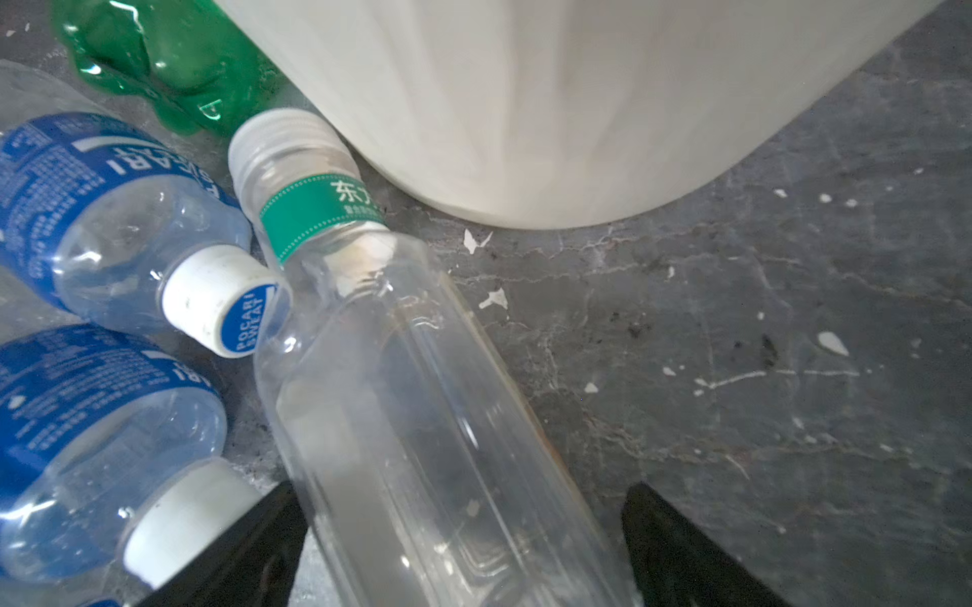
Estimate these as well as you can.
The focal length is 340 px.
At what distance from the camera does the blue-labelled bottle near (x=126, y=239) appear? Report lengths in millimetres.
101mm
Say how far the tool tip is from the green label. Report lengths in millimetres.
89mm
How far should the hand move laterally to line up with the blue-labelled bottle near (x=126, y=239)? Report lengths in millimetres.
Left: 98mm
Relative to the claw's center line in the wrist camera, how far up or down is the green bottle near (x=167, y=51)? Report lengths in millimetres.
Up: 108mm
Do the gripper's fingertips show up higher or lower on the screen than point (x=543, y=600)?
Higher
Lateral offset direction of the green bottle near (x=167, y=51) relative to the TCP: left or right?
Left
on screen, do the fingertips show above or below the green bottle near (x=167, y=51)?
Below
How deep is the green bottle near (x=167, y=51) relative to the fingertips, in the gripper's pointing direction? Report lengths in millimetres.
84mm
